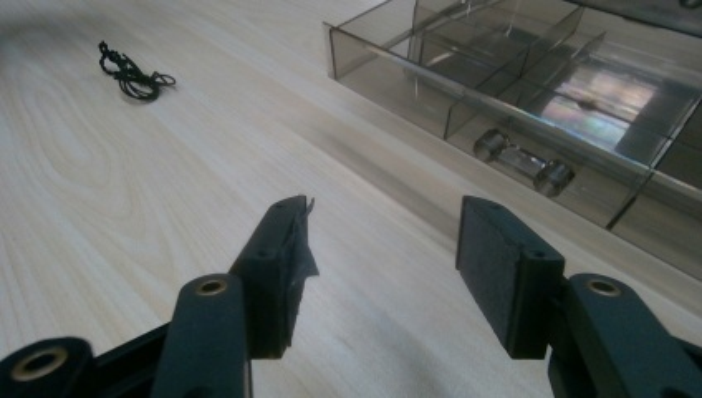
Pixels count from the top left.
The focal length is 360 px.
The actual distance between the point at (399, 208) and the point at (224, 32) is close to 24.3 cm.
Taking depth into account, the point at (106, 20) and the point at (270, 37) are 15.9 cm apart.
The picture puts the point at (60, 199) at a depth of 19.0 cm.
